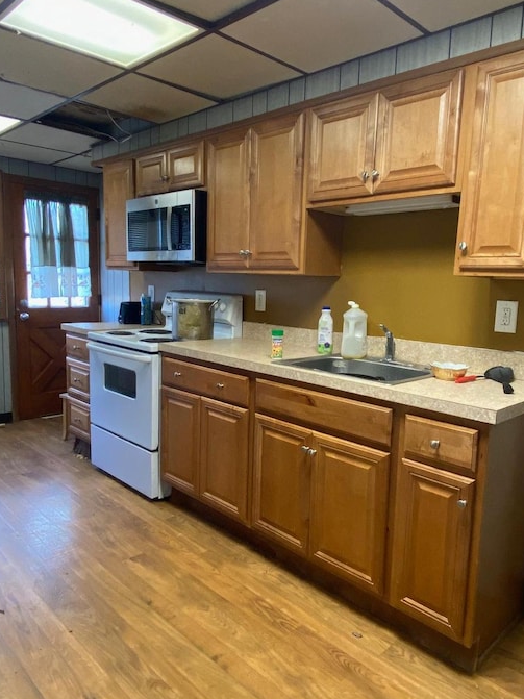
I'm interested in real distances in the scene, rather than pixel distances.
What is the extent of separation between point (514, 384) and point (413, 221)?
2.93 feet

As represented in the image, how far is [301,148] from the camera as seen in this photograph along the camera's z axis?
2.49 metres

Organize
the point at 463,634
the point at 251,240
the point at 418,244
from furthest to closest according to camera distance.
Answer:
the point at 251,240 → the point at 418,244 → the point at 463,634

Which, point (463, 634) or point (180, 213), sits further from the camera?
point (180, 213)

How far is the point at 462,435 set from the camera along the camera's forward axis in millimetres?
1606

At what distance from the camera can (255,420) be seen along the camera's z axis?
235 cm

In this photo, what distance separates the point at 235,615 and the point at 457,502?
38.4 inches

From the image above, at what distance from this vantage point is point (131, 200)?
3.50 metres

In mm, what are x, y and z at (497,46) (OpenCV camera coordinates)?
(834, -1074, 1819)

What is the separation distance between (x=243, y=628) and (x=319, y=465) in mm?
667

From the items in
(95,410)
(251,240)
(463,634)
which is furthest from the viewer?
(95,410)

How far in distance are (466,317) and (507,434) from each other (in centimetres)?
69

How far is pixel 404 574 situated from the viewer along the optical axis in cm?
181

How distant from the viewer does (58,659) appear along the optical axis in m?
1.74

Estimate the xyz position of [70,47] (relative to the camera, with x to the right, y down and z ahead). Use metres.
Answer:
(-0.84, -1.33, 2.30)

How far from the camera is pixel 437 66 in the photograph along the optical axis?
1975 millimetres

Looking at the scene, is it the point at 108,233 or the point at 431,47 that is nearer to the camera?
the point at 431,47

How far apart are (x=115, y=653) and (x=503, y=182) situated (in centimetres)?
212

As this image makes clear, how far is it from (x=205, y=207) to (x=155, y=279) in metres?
1.18

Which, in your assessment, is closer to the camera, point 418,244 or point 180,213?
point 418,244

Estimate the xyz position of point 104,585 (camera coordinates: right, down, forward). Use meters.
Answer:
(-0.66, 0.99, 2.17)

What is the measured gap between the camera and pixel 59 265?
4.80m

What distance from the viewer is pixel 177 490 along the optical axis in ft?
9.74
